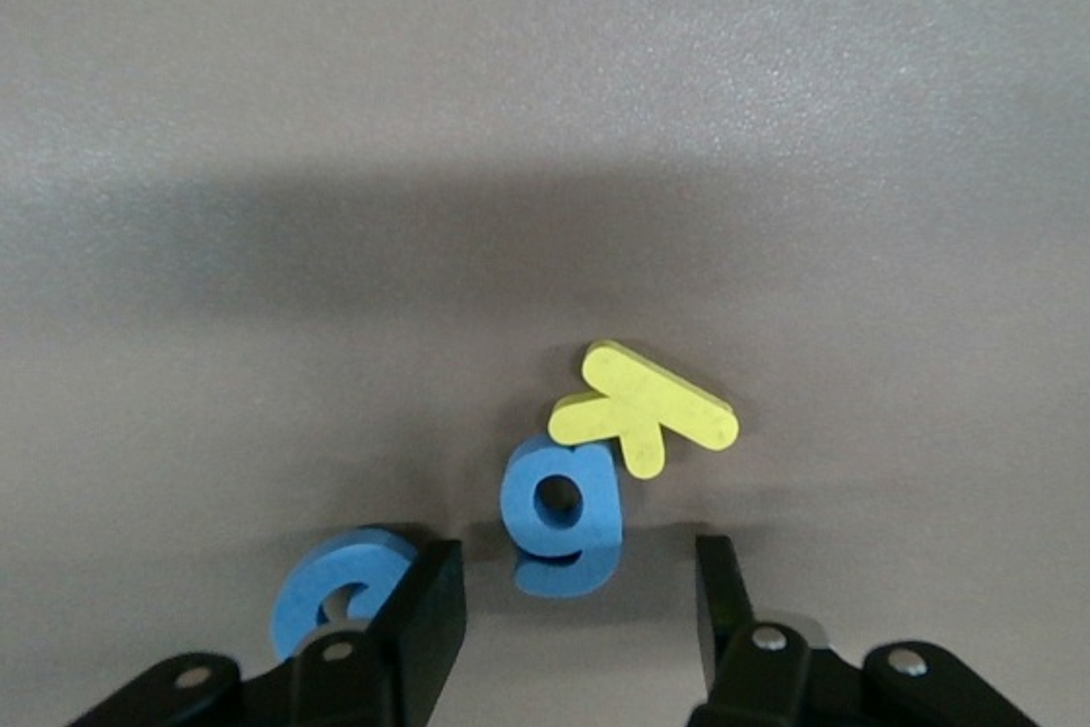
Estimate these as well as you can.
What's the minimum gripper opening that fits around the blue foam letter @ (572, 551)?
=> Roughly 0.9in
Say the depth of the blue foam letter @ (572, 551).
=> Roughly 5.9in
